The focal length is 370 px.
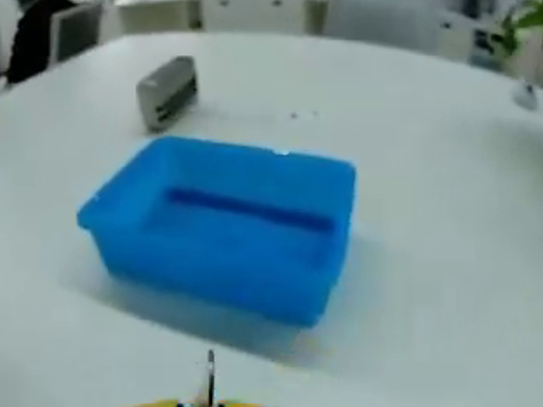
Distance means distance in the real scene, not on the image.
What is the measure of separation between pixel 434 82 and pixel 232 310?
0.624 m

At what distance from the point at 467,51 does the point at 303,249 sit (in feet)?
8.089

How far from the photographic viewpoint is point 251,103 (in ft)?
1.683

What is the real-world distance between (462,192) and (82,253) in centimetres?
36.4

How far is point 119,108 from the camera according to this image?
1.680ft

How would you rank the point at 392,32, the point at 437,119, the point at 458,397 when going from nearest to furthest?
the point at 458,397
the point at 437,119
the point at 392,32

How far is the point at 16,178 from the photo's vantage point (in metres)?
0.357

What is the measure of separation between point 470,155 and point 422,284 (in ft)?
0.813

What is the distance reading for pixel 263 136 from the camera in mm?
427

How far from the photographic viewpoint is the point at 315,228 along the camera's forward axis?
0.295 m

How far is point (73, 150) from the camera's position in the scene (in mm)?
406

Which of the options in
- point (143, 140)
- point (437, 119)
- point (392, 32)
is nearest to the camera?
point (143, 140)

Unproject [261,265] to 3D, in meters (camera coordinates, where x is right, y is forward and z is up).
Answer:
(-0.005, 0.197, -0.033)

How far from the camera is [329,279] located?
0.614 ft

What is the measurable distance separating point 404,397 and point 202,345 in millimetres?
125

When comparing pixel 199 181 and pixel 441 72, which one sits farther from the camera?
pixel 441 72

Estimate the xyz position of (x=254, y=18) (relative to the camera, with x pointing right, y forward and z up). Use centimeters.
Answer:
(-6.5, 237.2, 130.3)

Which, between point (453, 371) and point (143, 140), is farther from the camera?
point (143, 140)

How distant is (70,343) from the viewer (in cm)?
19.7

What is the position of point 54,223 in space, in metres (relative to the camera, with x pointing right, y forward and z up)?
(-0.195, 0.292, -0.017)

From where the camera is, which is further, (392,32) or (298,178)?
(392,32)

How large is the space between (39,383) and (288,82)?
55.2 centimetres

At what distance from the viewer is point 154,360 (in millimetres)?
195
